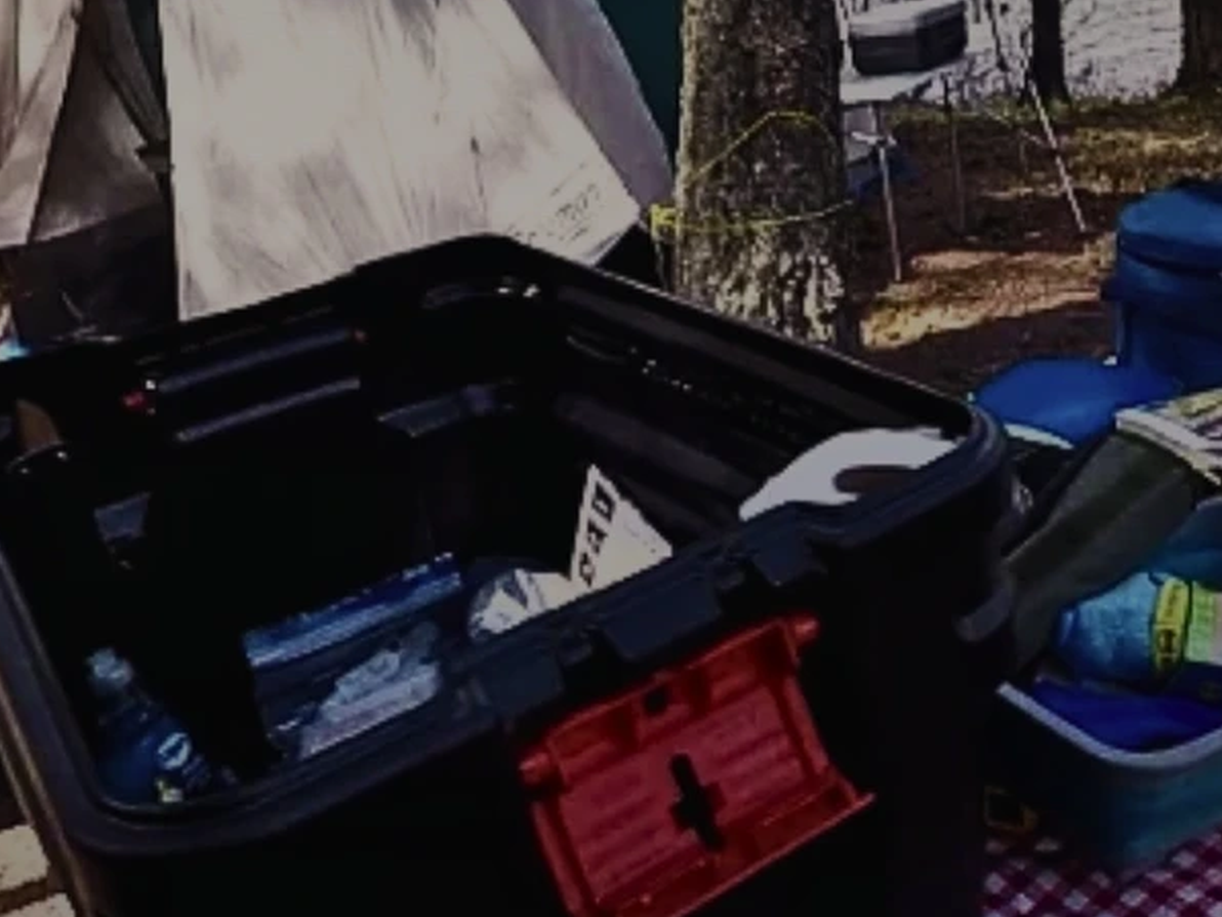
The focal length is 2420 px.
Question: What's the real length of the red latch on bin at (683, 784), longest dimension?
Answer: 0.19 m

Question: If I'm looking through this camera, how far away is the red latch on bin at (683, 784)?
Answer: 1.29 m

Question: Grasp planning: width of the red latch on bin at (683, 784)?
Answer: 0.12 m

